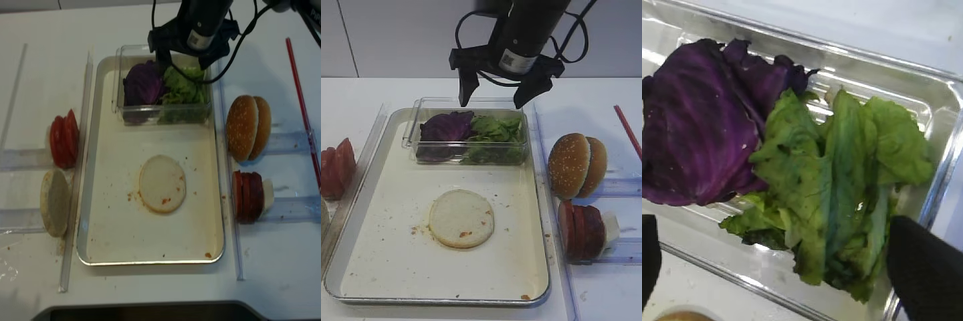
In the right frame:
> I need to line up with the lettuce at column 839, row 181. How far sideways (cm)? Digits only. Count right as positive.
3.6
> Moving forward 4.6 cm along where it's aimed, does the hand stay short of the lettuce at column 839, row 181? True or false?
true
